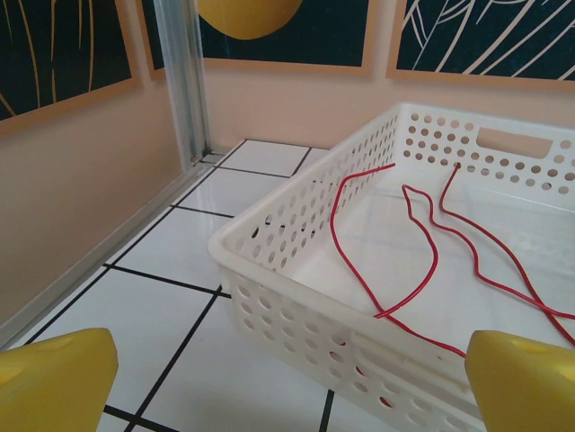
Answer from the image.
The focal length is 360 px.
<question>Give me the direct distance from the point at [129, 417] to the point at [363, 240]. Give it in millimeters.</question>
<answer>approximately 221 millimeters</answer>
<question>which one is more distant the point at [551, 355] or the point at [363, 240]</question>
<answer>the point at [363, 240]</answer>
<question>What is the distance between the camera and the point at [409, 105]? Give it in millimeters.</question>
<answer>approximately 408 millimeters</answer>
